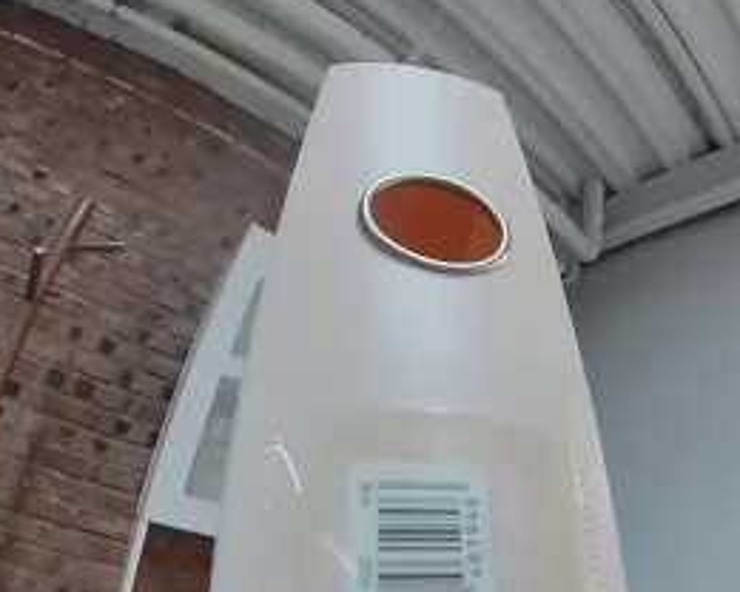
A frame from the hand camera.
how much further back is pixel column 562, row 101 compared to pixel column 459, row 553 1.527 metres.
how much further back is pixel column 101, row 106 compared to pixel column 140, row 374 0.232 metres.
how much further back is pixel column 234, row 152 compared to pixel column 519, row 488 1.389 metres.
